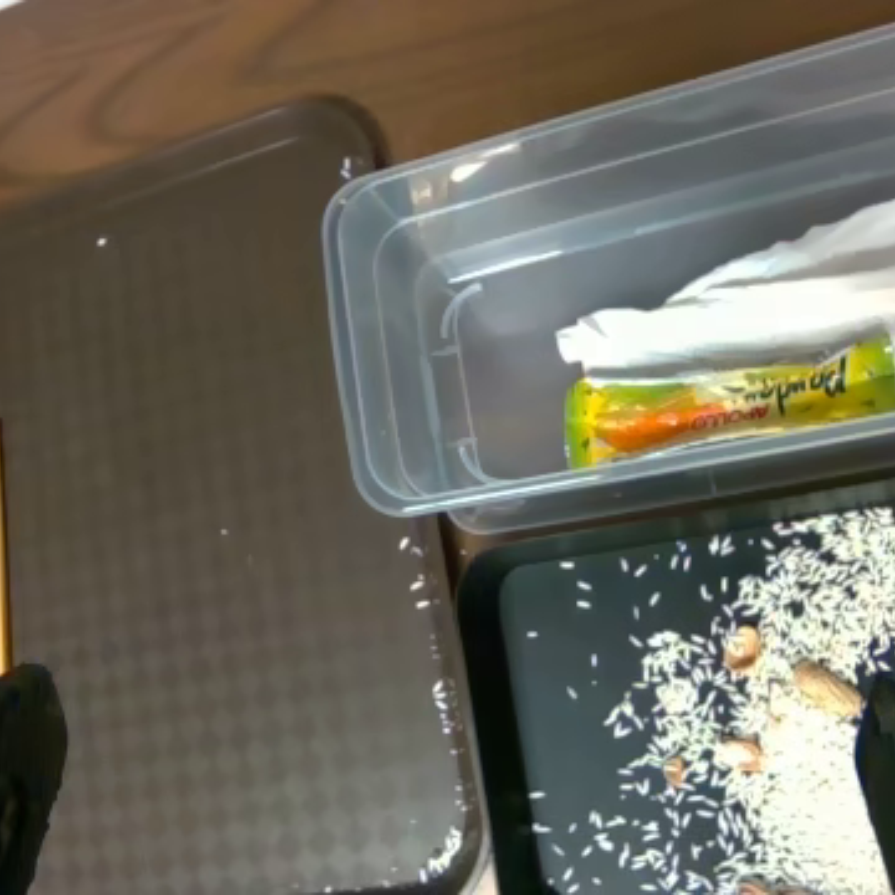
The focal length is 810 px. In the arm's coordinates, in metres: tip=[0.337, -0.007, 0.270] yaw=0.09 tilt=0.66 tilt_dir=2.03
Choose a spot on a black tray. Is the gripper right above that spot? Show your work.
Black tray: at (530, 722)
Going straight down, the gripper lands at: (622, 630)
Offset right in the image ≈ -0.042 m
Offset up in the image ≈ -0.041 m
Image right, in the arm's axes = (cos(yaw), sin(yaw)) = (cos(0.09), sin(0.09)) = (0.996, 0.090)
Image up, in the arm's axes = (-sin(yaw), cos(yaw)) = (-0.090, 0.996)
Move = offset right × image right + offset up × image up = -0.042 × (0.996, 0.090) + (-0.041) × (-0.090, 0.996) = (-0.038, -0.045) m
Target = tip + move = (0.337, -0.007) + (-0.038, -0.045) = (0.299, -0.052) m
Distance to move = √((-0.038)² + (-0.045)²) = 0.059 m
Lined up (within 0.02 m)? 0.059 ≥ 0.02, so no
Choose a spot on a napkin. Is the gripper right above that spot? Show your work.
Napkin: at (856, 284)
Going straight down, the gripper lands at: (622, 630)
Offset right in the image ≈ 0.101 m
Offset up in the image ≈ 0.141 m
Image right, in the arm's axes = (cos(yaw), sin(yaw)) = (cos(0.09), sin(0.09)) = (0.996, 0.090)
Image up, in the arm's axes = (-sin(yaw), cos(yaw)) = (-0.090, 0.996)
Move = offset right × image right + offset up × image up = 0.101 × (0.996, 0.090) + 0.141 × (-0.090, 0.996) = (0.088, 0.150) m
Target = tip + move = (0.337, -0.007) + (0.088, 0.150) = (0.425, 0.143) m
Distance to move = √(0.088² + 0.150²) = 0.174 m
Lined up (within 0.02 m)? 0.174 ≥ 0.02, so no
